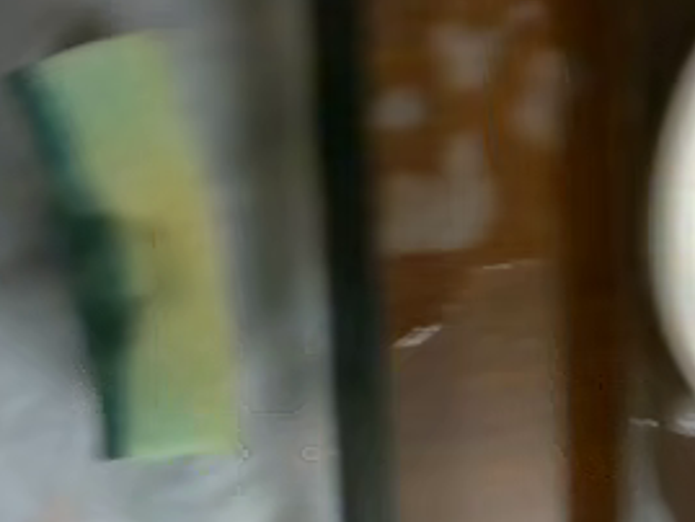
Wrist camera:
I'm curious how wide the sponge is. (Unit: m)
0.035 m

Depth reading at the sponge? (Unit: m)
0.173 m

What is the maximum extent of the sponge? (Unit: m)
0.092 m

